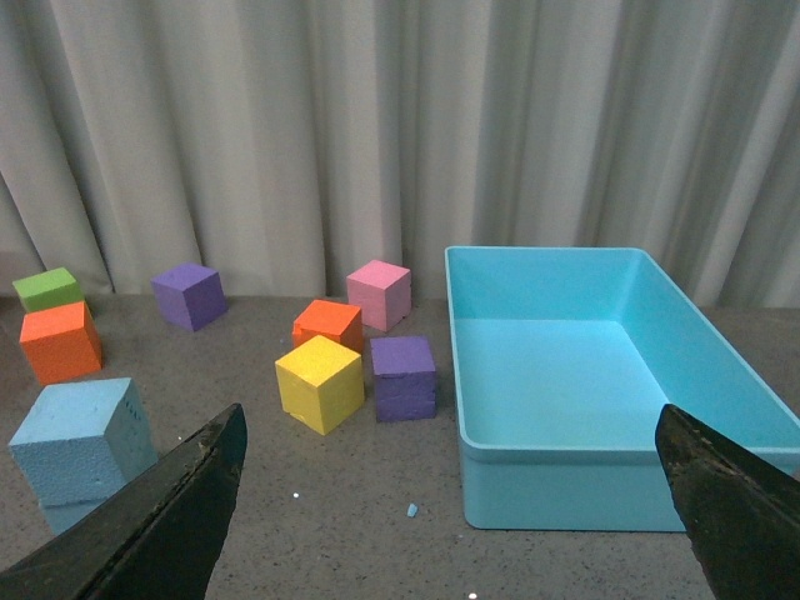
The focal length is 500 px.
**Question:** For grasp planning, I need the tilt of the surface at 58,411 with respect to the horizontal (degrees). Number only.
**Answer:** 2

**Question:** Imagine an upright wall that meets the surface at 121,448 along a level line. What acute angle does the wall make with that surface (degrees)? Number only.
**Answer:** 0

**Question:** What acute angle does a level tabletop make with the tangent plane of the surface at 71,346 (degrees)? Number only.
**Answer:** 88

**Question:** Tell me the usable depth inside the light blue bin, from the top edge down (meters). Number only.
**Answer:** 0.096

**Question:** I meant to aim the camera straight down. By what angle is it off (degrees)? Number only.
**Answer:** 61

